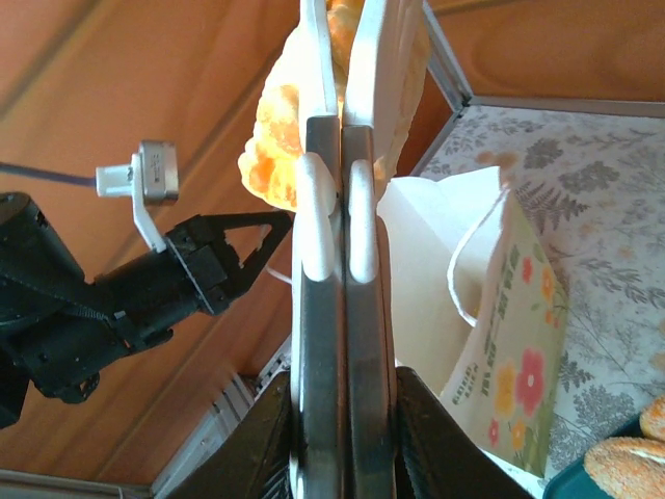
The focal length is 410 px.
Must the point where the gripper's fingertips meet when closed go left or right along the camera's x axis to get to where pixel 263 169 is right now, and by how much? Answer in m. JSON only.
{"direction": "left", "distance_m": 0.030}

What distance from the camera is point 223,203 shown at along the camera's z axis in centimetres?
66.1

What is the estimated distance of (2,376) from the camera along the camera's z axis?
24.1 centimetres

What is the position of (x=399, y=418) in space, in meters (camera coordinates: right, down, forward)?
(0.012, 0.030, 0.073)

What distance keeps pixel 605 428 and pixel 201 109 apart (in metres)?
0.640

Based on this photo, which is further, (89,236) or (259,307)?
(259,307)

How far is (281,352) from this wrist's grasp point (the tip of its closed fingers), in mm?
720

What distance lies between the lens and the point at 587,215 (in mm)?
534

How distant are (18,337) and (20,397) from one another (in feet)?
0.132

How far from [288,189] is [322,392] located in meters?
0.097

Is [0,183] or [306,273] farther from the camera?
[0,183]

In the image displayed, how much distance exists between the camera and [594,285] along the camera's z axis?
48.5 centimetres

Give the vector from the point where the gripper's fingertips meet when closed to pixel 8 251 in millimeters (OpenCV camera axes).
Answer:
(-173, -33, 114)

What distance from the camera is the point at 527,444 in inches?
15.06

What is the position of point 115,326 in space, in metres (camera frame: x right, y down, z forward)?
(-0.143, 0.048, 0.264)

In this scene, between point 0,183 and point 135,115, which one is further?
point 135,115

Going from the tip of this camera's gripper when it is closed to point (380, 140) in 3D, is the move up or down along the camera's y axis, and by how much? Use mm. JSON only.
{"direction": "up", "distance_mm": 64}

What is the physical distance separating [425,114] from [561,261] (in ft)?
1.446

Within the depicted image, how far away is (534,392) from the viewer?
1.275 feet

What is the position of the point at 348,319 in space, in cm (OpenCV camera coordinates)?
(0.3, 1.4, 8.4)

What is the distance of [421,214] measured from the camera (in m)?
0.415

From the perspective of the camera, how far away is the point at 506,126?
0.707 m

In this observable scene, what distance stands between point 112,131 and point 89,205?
0.104 meters

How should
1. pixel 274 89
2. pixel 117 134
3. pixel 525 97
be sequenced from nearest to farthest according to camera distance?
pixel 274 89, pixel 117 134, pixel 525 97

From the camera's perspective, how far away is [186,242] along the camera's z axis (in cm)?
26.9

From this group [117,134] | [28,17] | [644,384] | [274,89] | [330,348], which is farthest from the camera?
[117,134]

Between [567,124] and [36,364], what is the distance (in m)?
0.723
